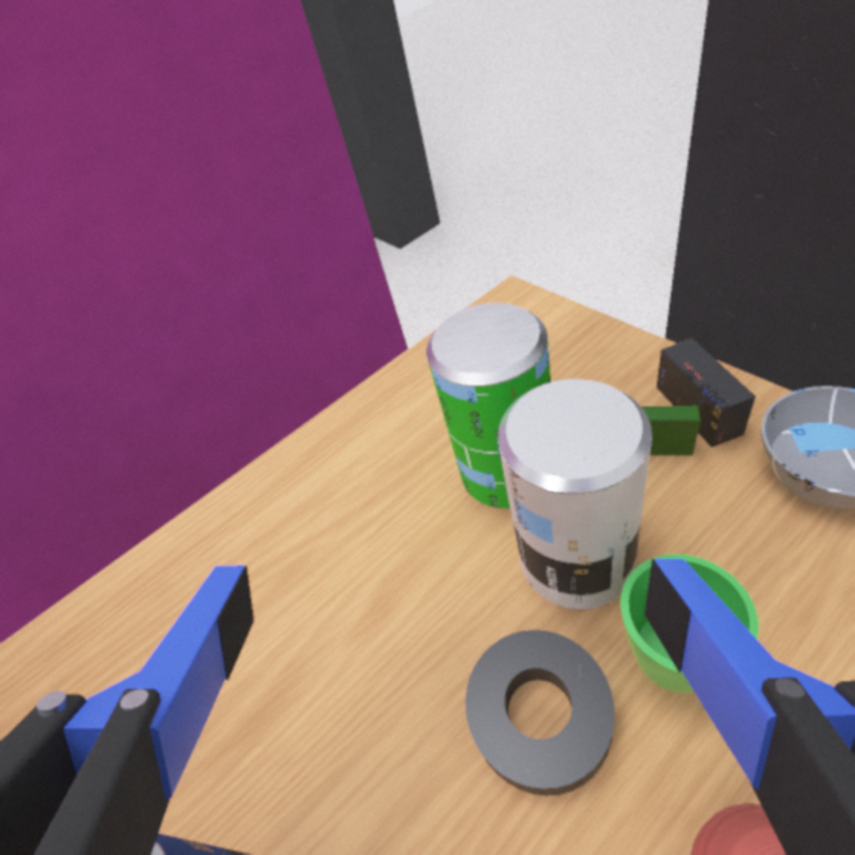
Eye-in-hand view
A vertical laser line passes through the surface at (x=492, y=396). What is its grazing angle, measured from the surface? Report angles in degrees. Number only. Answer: 0
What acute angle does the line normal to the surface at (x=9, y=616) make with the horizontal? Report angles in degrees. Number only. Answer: 0
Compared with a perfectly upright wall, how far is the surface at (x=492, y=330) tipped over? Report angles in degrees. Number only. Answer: 90
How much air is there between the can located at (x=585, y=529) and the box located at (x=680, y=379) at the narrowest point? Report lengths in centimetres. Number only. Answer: 8.8
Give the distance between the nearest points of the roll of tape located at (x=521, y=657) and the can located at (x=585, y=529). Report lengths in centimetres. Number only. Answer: 2.1
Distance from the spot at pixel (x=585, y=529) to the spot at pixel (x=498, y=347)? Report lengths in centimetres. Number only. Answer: 10.2
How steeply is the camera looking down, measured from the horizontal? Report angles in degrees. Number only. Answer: 46
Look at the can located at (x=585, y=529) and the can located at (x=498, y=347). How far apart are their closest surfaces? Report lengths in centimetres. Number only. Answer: 1.3
